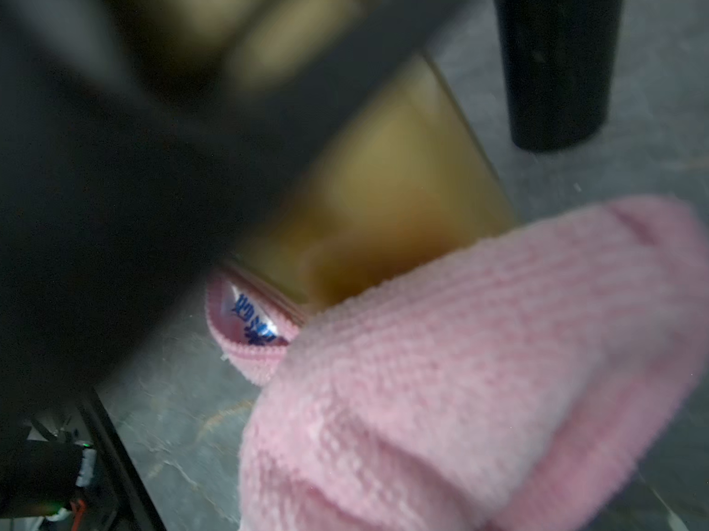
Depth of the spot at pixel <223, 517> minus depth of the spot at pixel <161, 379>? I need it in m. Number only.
-0.115
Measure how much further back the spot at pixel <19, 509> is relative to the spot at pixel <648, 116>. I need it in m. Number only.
0.046
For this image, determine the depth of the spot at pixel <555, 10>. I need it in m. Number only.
0.180
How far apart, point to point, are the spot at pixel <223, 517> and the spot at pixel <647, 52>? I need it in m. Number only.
0.480
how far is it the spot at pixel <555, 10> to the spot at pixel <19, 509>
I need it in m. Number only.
0.585
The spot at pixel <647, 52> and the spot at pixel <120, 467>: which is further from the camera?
spot at pixel <120, 467>
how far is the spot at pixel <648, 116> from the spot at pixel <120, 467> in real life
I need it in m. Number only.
0.559
